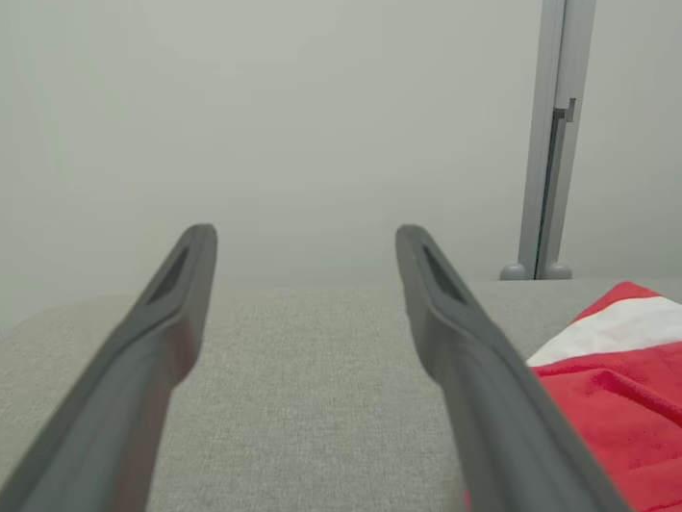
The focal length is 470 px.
Input: How far is the spot at pixel (111,412) from me, looking through this camera in centimeters? Reply in plain English.
Output: It's about 6.6 cm away.
Input: Who's closer to the camera, the spot at pixel (160,178) or the spot at pixel (20,439)? Reply in plain English.
Output: That would be the spot at pixel (20,439).
Input: nearer the camera? the spot at pixel (114,200) or the spot at pixel (241,346)
Reply in plain English.
Output: Going with the spot at pixel (241,346).
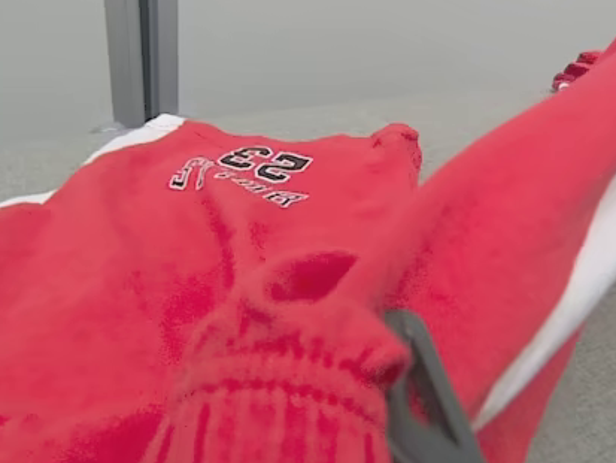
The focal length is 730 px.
Input: How far is the spot at pixel (284,30) from me, looking through this camera in centimeters? Reply in plain English.
Output: It's about 76.3 cm away.
Input: Who's closer to the camera, the spot at pixel (573,414) or the spot at pixel (75,200)? Reply in plain English.
Output: That would be the spot at pixel (573,414).
Input: nearer the camera? the spot at pixel (363,60) or the spot at pixel (585,444)
Reply in plain English.
Output: Going with the spot at pixel (585,444).
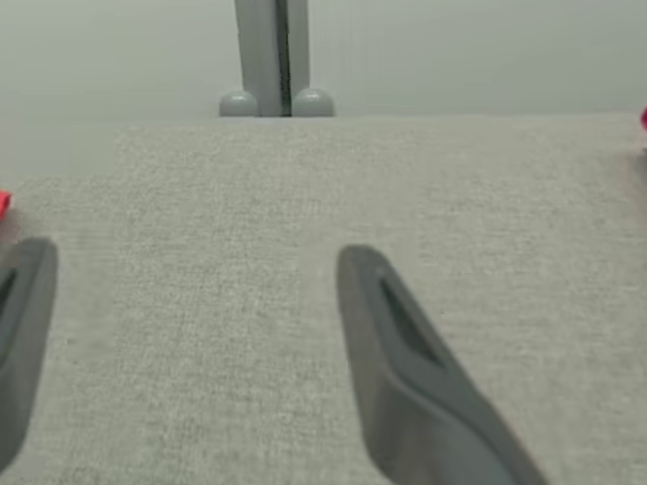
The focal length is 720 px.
Input: How far is the spot at pixel (119,190) from me, looking through this camera in centimeters? Reply in plain English.
Output: It's about 32.8 cm away.
Input: Who's closer to the camera, the spot at pixel (29,86) or the spot at pixel (466,292)? Reply in plain English.
Output: That would be the spot at pixel (466,292).
Input: nearer the camera? the spot at pixel (159,390) or the spot at pixel (320,21)
Reply in plain English.
Output: Going with the spot at pixel (159,390).
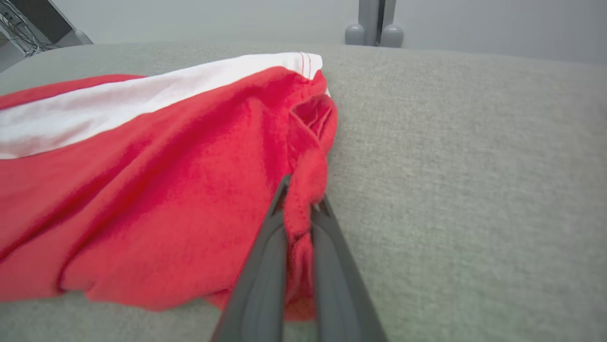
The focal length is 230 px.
Input: How far is the spot at pixel (514,57) from me, looking through this camera in centimeters? Reply in plain English.
Output: It's about 18.1 cm away.
Input: Who's closer to the camera, the spot at pixel (339,165) or the spot at pixel (436,308)? Reply in plain English.
Output: That would be the spot at pixel (436,308).
Input: nearer the camera? the spot at pixel (370,259) or the spot at pixel (547,151)
Reply in plain English.
Output: Going with the spot at pixel (370,259).
